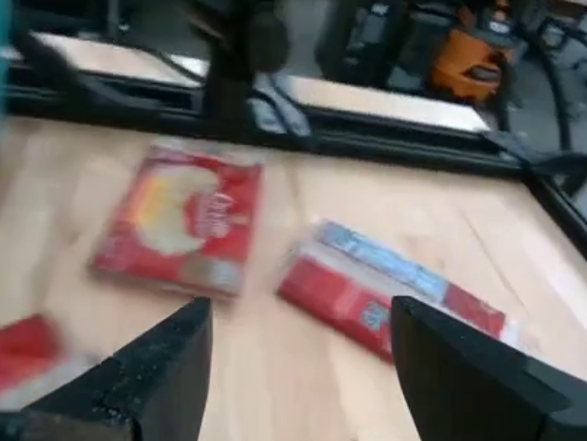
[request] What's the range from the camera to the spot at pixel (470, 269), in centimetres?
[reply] approx. 42.0 cm
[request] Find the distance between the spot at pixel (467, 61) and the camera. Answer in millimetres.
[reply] approx. 2713 mm
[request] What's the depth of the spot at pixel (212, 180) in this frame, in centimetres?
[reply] approx. 39.2 cm
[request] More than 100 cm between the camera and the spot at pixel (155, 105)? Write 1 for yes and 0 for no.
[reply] 0
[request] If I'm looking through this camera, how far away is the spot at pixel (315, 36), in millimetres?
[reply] approx. 2951 mm
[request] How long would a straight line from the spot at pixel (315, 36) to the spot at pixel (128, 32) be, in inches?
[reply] approx. 45.1 in
